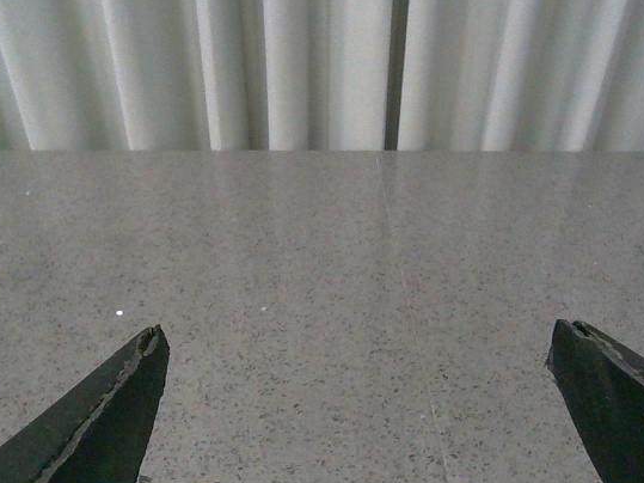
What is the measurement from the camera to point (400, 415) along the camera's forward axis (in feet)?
0.927

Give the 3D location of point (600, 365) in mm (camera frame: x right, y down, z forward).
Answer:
(50, 22, 86)

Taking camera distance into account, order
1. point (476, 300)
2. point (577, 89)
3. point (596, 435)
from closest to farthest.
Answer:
point (596, 435), point (476, 300), point (577, 89)

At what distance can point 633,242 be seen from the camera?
45.6 centimetres

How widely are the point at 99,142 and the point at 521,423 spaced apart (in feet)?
2.197

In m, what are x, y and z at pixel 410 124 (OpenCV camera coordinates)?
(0.122, -0.161, 0.658)

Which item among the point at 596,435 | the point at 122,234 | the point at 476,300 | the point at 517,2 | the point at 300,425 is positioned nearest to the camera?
the point at 596,435

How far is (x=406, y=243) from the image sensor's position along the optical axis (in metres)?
0.448

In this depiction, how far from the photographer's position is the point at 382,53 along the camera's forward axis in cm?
61.3

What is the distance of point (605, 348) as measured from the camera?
0.088 metres

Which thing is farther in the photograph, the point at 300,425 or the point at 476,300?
the point at 476,300

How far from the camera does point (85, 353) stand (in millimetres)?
319

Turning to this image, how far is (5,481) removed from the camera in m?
0.060

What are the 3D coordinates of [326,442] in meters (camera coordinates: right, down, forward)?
(0.003, 0.112, 0.266)

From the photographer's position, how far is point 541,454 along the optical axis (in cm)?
26.3

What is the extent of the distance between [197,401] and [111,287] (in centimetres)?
14.8

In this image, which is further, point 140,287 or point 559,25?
point 559,25

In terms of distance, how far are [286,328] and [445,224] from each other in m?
0.216

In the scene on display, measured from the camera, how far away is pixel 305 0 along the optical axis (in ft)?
1.938

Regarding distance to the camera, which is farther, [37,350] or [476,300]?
[476,300]

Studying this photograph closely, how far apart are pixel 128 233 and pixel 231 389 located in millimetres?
231

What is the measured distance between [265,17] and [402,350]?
0.454 meters

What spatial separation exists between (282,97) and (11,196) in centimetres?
35.1
